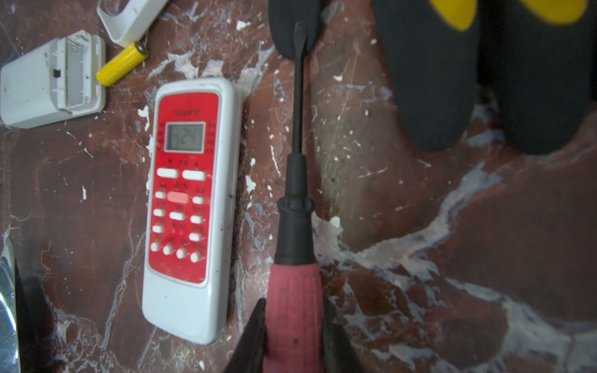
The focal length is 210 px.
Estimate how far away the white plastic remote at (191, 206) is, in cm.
10.6
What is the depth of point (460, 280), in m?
0.09
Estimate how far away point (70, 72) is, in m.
0.16
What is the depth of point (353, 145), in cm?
10.1
